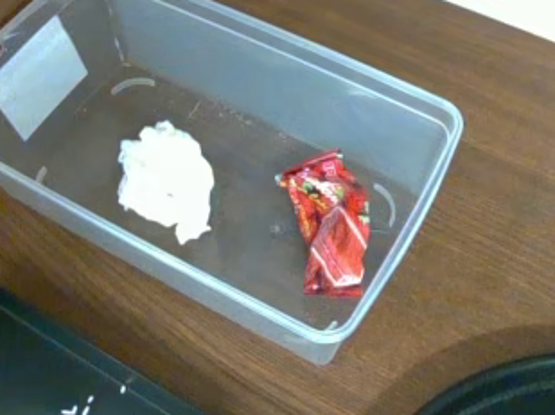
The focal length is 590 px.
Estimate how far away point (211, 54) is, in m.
0.459
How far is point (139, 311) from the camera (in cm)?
42.4
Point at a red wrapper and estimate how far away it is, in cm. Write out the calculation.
Position in the image: (325, 191)
Opposite edges: (303, 233), (368, 217)
Size in the image = √((368 − 303)² + (233 − 217)²) = 67 px
Real size ≈ 5.0 cm
Distance = focal length × real size / size in the image = 590 × 5.0 / 67 = 44.0 cm
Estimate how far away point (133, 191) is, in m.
0.437
